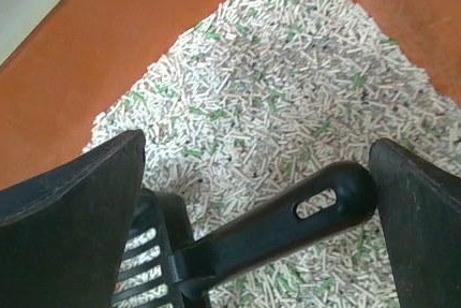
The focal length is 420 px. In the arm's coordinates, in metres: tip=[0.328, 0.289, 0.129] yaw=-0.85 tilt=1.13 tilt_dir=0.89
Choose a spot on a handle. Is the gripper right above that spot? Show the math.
Handle: at (269, 232)
Spot straight below the gripper: (313, 160)
Offset right in the image ≈ 0.001 m
Offset up in the image ≈ -0.031 m
Image right, in the arm's axes = (cos(yaw), sin(yaw)) = (cos(-0.85), sin(-0.85)) = (0.660, -0.751)
Image up, in the arm's axes = (-sin(yaw), cos(yaw)) = (0.751, 0.660)
Move = offset right * image right + offset up * image up = 0.001 * (0.660, -0.751) + (-0.031) * (0.751, 0.660) = (-0.023, -0.021) m
New position = tip + move = (0.328, 0.289) + (-0.023, -0.021) = (0.305, 0.268) m
Distance to move = sqrt((-0.023)^2 + (-0.021)^2) = 0.031 m
Lined up (within 0.02 m)? 0.031 >= 0.02, so no
